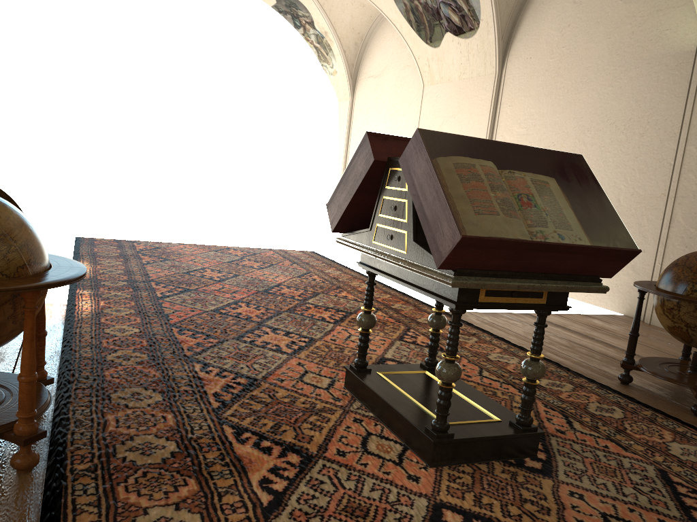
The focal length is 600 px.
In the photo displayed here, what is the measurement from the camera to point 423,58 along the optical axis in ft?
49.7

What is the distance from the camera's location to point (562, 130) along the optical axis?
36.3 feet

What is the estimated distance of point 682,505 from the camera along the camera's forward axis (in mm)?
3446

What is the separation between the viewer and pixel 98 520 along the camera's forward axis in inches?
105

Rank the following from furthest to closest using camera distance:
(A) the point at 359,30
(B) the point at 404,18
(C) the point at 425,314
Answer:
(A) the point at 359,30, (B) the point at 404,18, (C) the point at 425,314

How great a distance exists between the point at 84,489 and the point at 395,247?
218cm

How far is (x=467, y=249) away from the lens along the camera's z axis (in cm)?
308

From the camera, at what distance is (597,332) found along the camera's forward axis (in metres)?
8.07

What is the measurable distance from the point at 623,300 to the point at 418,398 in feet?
22.2

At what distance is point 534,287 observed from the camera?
339 cm

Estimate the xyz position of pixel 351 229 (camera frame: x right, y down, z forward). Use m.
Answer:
(0.02, -0.33, 4.57)

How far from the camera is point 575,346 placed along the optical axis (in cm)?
712

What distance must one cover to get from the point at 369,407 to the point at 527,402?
3.63 ft

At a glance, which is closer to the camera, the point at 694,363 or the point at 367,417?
the point at 367,417

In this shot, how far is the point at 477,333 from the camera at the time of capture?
23.2 ft

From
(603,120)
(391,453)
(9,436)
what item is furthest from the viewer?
(603,120)

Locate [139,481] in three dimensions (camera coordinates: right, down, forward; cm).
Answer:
(-105, 105, 304)

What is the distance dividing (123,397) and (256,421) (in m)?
0.93

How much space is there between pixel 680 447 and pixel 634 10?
26.3 ft

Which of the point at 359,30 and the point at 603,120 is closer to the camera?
the point at 603,120

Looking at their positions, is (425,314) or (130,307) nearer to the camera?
(130,307)

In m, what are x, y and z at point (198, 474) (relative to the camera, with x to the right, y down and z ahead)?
(-0.79, 1.06, 3.17)

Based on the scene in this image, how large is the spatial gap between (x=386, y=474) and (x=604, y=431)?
76.6 inches
